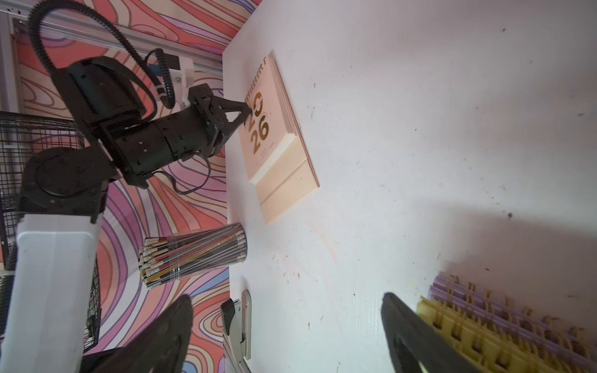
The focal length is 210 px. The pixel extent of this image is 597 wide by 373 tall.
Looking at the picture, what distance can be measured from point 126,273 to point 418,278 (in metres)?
0.607

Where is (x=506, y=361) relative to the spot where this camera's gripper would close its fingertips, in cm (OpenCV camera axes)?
(10.0, 2.5, 0.1)

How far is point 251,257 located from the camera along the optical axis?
0.447m

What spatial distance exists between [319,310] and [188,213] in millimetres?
437

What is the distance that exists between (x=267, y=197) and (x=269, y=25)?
26.4 cm

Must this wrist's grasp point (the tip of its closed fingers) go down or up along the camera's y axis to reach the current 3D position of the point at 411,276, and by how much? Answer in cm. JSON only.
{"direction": "down", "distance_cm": 2.1}

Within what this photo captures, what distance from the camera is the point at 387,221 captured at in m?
0.194

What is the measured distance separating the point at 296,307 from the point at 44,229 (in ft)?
1.011

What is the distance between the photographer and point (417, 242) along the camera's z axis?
0.173 meters

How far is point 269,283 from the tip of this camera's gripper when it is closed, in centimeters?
31.9

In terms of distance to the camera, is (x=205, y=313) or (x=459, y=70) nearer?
(x=459, y=70)

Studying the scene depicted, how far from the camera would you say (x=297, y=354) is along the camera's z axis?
0.326 metres

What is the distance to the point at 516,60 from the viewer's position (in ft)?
0.401

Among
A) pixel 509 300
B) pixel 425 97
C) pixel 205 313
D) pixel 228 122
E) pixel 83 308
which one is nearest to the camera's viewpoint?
pixel 509 300

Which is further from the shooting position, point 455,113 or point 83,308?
point 83,308

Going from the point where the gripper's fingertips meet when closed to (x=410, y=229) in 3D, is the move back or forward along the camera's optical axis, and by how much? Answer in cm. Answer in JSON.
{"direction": "forward", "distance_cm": 8.2}

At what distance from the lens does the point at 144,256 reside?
1.199 feet

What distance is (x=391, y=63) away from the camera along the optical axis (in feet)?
0.600

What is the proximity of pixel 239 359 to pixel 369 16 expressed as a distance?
0.615m

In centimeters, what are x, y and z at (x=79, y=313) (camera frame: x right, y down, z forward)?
(-22.7, 12.9, 22.5)

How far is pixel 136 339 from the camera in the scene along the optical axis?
0.069 meters

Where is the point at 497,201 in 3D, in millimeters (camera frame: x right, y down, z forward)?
(132, 9, 132)

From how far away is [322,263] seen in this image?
0.269 metres

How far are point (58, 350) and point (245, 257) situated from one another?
11.38 inches

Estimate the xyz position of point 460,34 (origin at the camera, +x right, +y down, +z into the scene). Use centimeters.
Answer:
(11.7, -9.7, 14.3)

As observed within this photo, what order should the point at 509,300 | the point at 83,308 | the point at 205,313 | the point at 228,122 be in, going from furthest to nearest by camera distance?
the point at 205,313 > the point at 228,122 > the point at 83,308 > the point at 509,300

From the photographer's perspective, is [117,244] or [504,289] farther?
[117,244]
